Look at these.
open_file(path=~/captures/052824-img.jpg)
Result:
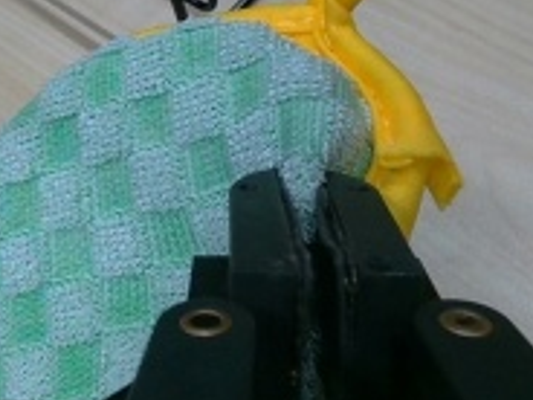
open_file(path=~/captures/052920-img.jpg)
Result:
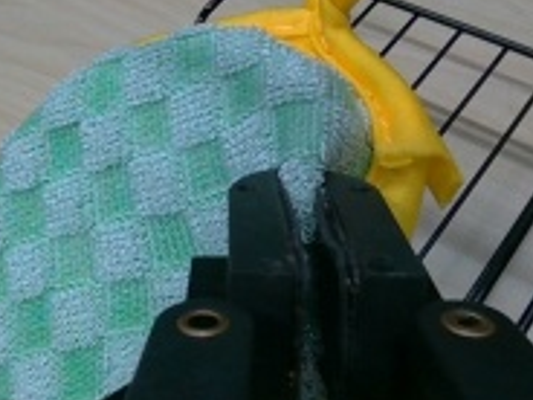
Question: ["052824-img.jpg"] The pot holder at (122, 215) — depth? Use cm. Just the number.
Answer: 13

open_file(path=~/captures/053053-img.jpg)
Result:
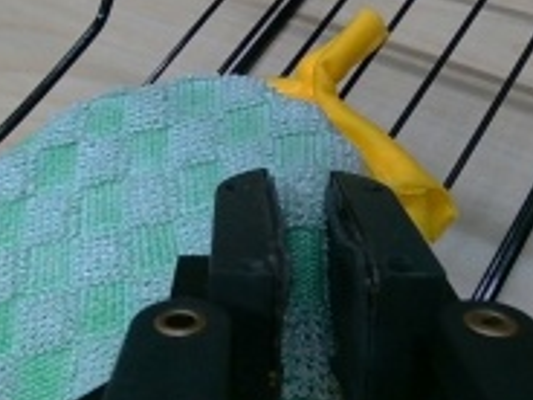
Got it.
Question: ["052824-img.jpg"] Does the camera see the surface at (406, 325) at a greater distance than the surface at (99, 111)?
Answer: No.

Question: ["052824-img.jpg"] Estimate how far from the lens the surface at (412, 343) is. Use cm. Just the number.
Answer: 7

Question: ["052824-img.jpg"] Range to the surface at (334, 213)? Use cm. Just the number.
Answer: 9

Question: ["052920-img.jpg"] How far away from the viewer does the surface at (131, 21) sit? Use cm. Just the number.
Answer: 31

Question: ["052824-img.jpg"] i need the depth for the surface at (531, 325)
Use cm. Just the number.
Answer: 19

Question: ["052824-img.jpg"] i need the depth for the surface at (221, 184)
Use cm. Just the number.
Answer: 12

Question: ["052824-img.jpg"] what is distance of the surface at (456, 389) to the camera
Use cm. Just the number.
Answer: 6

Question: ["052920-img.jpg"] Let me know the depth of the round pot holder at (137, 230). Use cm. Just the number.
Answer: 13

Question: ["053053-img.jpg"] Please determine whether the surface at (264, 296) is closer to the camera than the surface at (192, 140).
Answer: Yes.

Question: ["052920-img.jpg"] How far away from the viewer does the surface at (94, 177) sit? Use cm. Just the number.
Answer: 14

